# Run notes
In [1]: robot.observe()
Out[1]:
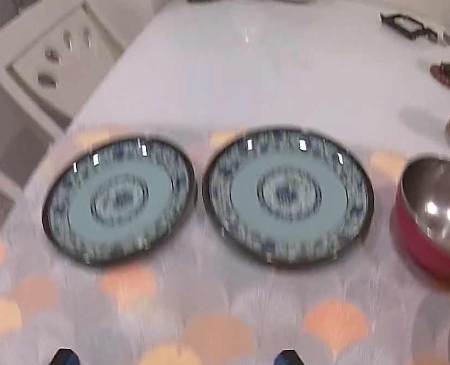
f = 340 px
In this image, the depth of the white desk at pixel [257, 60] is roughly 57.2cm.
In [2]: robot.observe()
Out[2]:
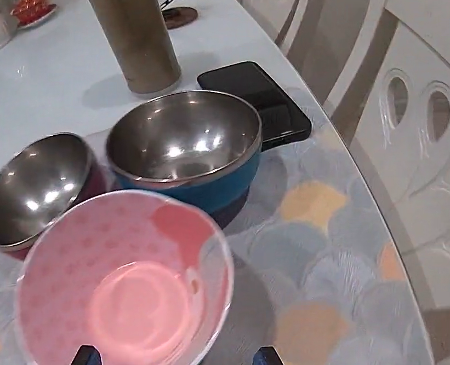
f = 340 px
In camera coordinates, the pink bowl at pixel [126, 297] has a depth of 23.9cm.
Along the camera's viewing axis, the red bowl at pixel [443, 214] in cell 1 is 30.5cm out.
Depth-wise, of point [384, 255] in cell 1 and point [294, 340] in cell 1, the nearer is point [294, 340] in cell 1.
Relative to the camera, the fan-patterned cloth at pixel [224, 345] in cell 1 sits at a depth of 25.1cm.
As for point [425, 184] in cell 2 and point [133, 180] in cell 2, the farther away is point [425, 184] in cell 2.
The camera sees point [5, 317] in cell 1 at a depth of 27.0cm.
